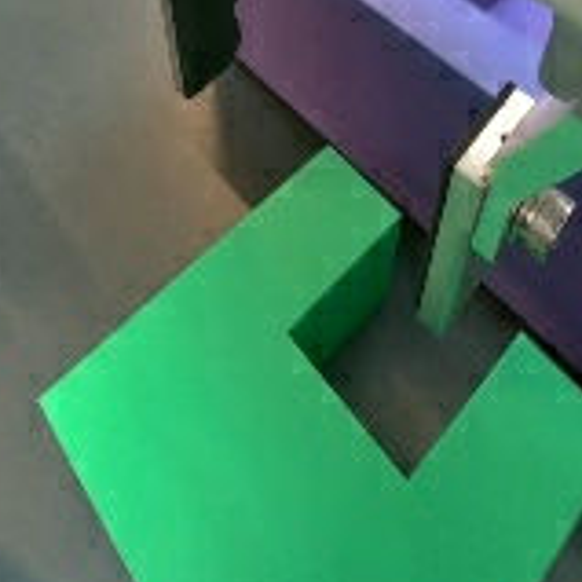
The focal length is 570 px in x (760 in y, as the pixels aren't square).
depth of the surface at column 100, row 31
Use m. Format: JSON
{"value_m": 0.253}
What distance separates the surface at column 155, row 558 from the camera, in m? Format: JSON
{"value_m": 0.120}
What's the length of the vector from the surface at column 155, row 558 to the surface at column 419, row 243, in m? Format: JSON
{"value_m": 0.121}
